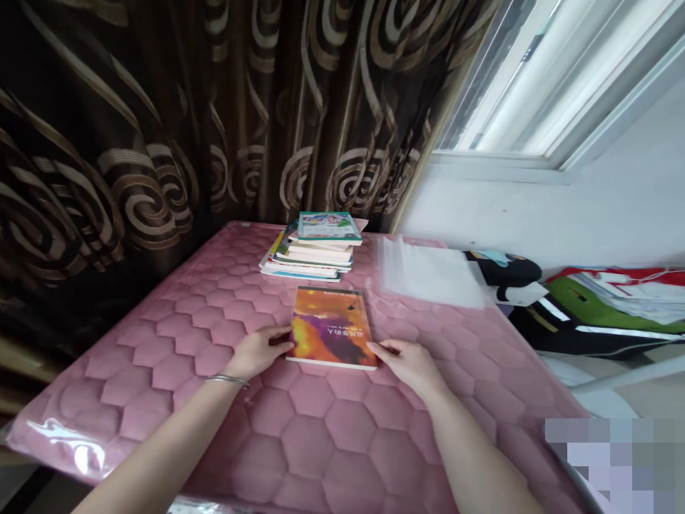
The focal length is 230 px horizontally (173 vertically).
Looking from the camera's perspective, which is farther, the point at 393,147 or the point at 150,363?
the point at 393,147

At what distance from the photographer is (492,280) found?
1.087 m

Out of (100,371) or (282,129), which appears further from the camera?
(282,129)

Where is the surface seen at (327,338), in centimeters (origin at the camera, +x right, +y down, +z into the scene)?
(-3.1, 19.6, 41.4)

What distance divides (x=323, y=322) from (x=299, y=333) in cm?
5.8

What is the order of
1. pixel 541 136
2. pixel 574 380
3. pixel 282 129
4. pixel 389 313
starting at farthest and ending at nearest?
pixel 574 380 → pixel 541 136 → pixel 282 129 → pixel 389 313

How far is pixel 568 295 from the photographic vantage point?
1353 mm

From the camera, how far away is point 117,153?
11.39 inches

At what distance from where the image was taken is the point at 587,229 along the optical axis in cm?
116.5

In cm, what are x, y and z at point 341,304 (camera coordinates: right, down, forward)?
(-0.7, 13.5, 49.9)

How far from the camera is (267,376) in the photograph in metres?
0.345

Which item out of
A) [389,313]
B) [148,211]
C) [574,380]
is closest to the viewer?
[148,211]

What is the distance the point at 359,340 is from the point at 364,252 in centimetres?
40.1

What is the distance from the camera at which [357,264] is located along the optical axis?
2.279 ft

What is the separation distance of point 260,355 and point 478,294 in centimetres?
53.6

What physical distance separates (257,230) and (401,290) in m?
0.541

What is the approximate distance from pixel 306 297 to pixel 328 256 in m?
0.136

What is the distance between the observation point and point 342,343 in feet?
1.352

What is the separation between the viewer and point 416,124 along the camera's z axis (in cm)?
66.1

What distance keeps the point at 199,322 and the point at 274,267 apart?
0.243m

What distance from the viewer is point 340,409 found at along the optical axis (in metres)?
0.334

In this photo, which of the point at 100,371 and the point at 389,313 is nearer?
the point at 100,371

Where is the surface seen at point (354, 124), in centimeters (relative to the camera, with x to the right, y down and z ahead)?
(2.7, -47.7, 63.2)
